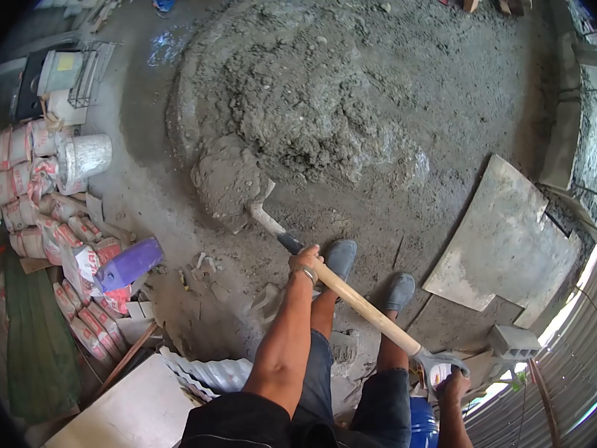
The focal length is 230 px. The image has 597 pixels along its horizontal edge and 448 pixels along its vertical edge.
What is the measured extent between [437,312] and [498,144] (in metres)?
0.81

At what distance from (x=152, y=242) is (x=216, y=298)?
502mm

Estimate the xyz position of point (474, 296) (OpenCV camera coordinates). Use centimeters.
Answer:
(81.2, 33.2, 79.6)

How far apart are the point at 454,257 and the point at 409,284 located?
222mm

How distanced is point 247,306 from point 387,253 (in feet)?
2.42

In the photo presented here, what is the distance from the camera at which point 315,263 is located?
1.871 ft

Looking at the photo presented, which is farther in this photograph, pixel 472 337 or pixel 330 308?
pixel 472 337

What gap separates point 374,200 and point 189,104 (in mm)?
813

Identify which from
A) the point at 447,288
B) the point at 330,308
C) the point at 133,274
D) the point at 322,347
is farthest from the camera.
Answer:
the point at 133,274

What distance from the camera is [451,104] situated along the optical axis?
609 millimetres

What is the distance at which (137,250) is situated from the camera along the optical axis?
105.0 centimetres

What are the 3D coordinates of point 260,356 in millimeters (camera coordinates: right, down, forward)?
(-66, 220, 333)

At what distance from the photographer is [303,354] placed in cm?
35.4

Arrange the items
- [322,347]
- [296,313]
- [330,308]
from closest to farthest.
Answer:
[296,313], [322,347], [330,308]

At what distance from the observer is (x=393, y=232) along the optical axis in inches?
32.57

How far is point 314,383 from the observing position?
1.454 ft

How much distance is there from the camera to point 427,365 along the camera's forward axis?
1.353 ft

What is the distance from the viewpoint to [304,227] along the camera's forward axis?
35.76 inches

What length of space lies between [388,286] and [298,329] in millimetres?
657

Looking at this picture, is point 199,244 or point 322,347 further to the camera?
point 199,244

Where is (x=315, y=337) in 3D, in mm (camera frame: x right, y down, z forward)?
(41, 294, 546)

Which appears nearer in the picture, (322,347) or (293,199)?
(322,347)

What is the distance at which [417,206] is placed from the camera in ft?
2.54
